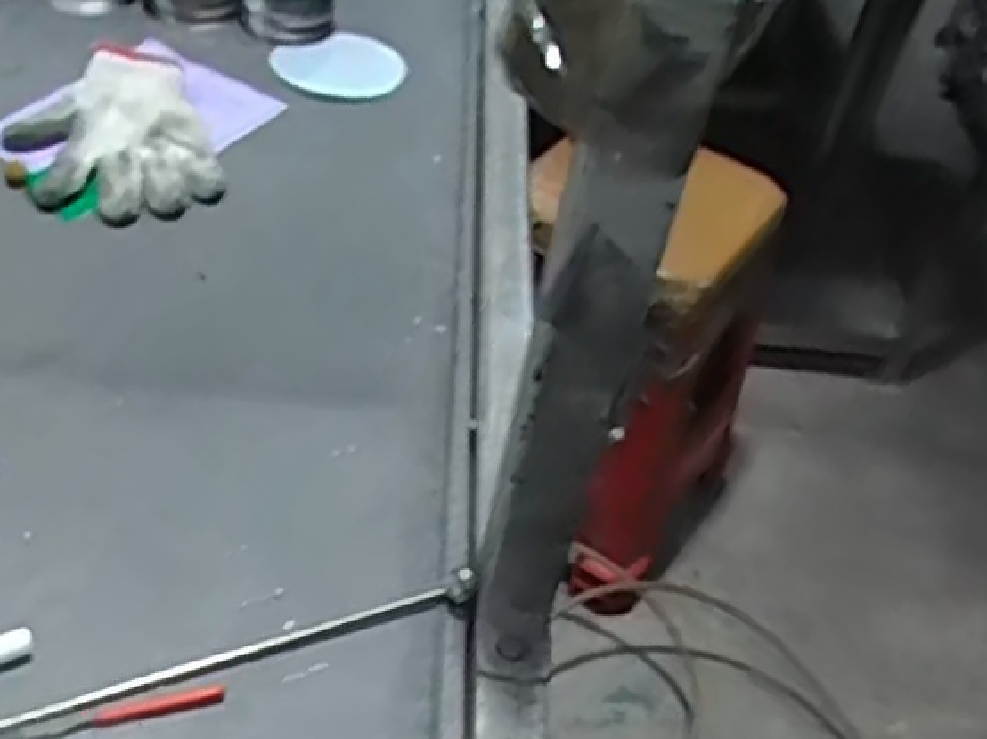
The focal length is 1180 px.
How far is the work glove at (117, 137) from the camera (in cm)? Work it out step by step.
Opposite edges: (29, 185), (227, 185)
Physical size ≈ 15.2 cm
Size in pixels = 227 - 29 = 198 px
Depth = focal length · physical size / size in pixels = 1180 · 15.2 / 198 = 90.6 cm
